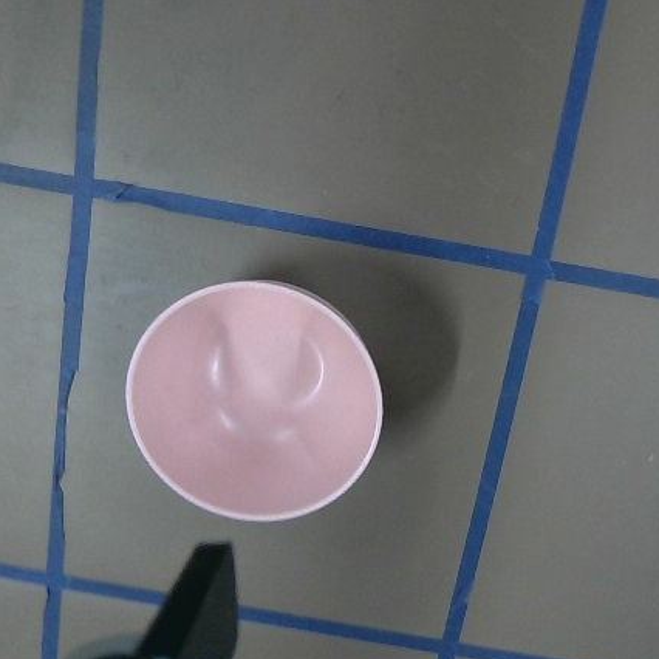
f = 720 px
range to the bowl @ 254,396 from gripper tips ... 24.2cm
